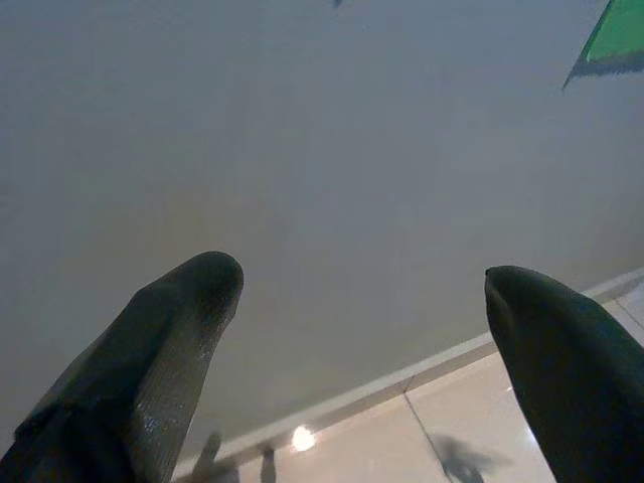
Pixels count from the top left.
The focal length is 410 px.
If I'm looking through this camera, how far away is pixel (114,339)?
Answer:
about 65 millimeters
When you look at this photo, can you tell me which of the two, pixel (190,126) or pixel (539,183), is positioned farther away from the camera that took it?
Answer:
pixel (539,183)
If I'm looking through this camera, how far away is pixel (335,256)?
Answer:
about 333 millimeters
